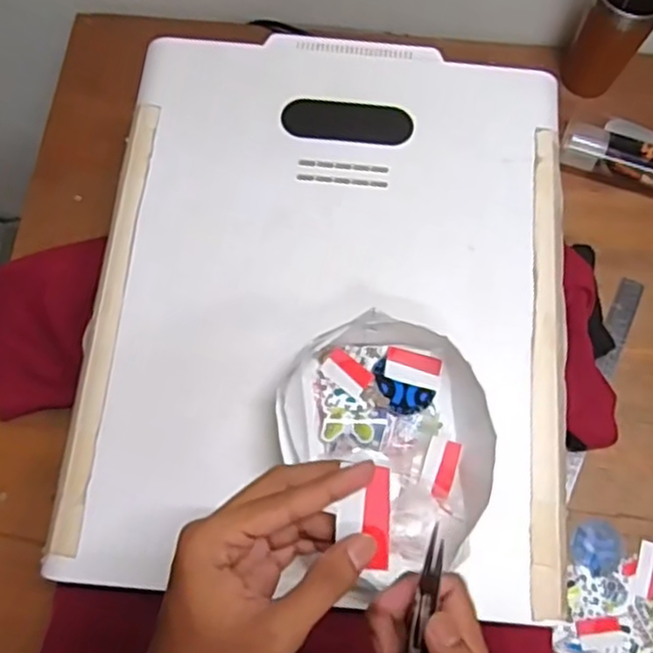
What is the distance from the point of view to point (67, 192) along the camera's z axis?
0.814 meters

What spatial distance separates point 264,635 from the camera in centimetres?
32.1

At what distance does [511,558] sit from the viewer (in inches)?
20.97

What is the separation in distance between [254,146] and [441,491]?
350mm

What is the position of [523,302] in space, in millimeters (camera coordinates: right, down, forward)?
(170, -21, 595)

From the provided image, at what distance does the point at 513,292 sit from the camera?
598 mm

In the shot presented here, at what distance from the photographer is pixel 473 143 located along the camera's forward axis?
642 millimetres

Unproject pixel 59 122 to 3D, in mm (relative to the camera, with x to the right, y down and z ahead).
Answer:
(-324, -248, 841)

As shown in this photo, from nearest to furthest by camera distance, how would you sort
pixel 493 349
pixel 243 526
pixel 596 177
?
pixel 243 526, pixel 493 349, pixel 596 177

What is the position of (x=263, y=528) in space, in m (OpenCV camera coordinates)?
(-0.031, 0.099, 0.340)

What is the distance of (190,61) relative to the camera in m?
0.660

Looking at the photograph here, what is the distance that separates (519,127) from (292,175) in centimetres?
21.8

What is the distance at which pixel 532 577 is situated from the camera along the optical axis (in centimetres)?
53.1

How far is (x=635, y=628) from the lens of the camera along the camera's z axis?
2.201 ft

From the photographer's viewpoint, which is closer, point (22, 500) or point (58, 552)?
point (58, 552)

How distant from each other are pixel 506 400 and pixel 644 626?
0.299m

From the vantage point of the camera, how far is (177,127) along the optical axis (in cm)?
64.1

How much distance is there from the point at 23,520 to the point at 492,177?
1.842 feet

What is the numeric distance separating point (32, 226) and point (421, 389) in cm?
50.6

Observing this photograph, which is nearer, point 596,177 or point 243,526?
point 243,526

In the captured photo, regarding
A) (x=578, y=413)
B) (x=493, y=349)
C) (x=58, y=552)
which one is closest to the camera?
(x=58, y=552)

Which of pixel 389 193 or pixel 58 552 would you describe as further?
pixel 389 193
